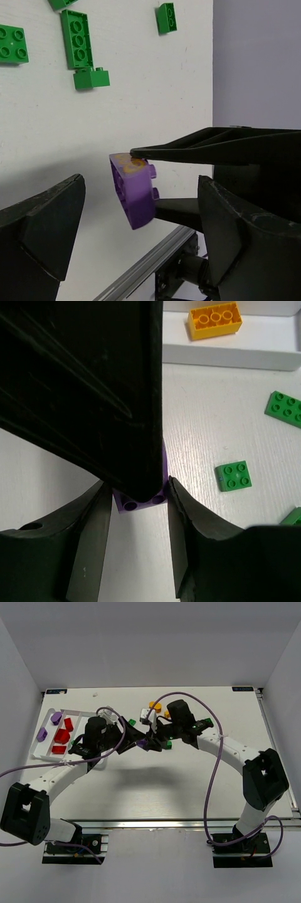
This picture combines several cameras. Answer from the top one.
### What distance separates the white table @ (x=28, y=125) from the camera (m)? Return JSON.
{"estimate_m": 0.266}

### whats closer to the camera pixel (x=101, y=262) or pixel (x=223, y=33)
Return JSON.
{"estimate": "pixel (x=101, y=262)"}

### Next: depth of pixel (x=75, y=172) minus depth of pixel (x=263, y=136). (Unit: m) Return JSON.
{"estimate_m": 0.183}

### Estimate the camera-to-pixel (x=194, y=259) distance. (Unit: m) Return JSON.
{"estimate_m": 0.564}

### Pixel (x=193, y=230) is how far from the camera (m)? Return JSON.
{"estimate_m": 0.648}

